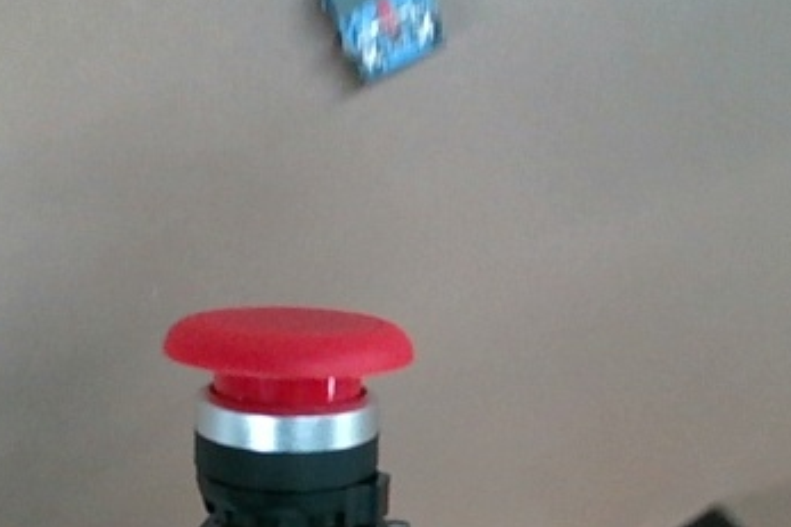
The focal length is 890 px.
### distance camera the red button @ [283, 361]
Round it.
13 centimeters.

